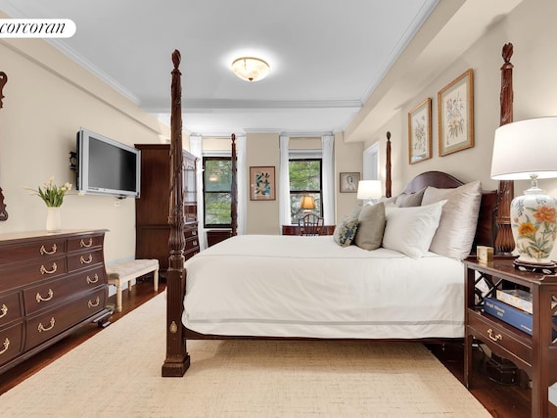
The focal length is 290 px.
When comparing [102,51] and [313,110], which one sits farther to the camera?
[313,110]

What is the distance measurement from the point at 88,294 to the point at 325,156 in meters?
4.53

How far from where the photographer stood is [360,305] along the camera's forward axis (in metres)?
1.73

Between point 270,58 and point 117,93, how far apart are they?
212 centimetres

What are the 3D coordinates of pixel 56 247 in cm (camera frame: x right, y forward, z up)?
(-163, 214, -28)

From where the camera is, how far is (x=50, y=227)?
2352mm

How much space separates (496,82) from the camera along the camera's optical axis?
78.9 inches

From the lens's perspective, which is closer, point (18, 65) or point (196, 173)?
point (18, 65)

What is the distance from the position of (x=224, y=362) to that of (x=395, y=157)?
3254 mm

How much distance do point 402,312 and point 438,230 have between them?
26.2 inches

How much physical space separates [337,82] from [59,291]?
3.57 metres

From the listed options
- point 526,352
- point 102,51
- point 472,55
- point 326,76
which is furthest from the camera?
point 326,76

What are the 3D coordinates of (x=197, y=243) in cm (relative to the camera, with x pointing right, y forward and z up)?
(-137, 492, -58)

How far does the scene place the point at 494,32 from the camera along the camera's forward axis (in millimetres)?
2019

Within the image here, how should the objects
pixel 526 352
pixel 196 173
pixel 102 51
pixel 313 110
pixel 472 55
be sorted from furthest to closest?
pixel 196 173, pixel 313 110, pixel 102 51, pixel 472 55, pixel 526 352

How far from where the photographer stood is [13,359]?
1772 millimetres

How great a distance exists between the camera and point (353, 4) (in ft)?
7.30

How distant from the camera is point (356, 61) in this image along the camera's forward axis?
3106 mm

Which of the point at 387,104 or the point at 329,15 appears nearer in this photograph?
the point at 329,15

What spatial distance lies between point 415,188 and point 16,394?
3.43 metres

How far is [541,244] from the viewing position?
128 centimetres

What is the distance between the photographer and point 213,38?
270cm

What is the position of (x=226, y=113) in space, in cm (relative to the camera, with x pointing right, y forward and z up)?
(-81, 456, 151)
